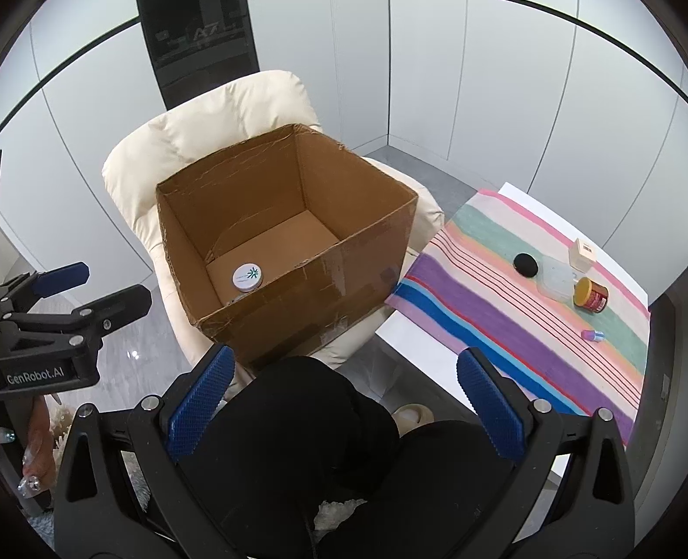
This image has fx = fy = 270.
[request] What depth does the camera see the spot at pixel x=372, y=111 at?
A. 1256mm
B. 578mm
C. 2728mm
D. 5926mm
[reply] A
[request] What's the 3D distance the spot at pixel x=178, y=139 to the spot at pixel x=433, y=142?
A. 296mm
B. 1265mm
C. 480mm
D. 779mm
[reply] B
[request] Which object has the greater depth, the spot at pixel x=442, y=378 or the spot at pixel x=178, y=139?
A. the spot at pixel x=178, y=139
B. the spot at pixel x=442, y=378
[reply] A
[request] does the spot at pixel x=522, y=324 sit closer to the lens than the spot at pixel x=433, y=142 does
A. No
B. Yes
[reply] B
[request] Between the spot at pixel x=512, y=331 and the spot at pixel x=442, y=378, what's the distance?
A. 240mm
B. 148mm
[reply] B
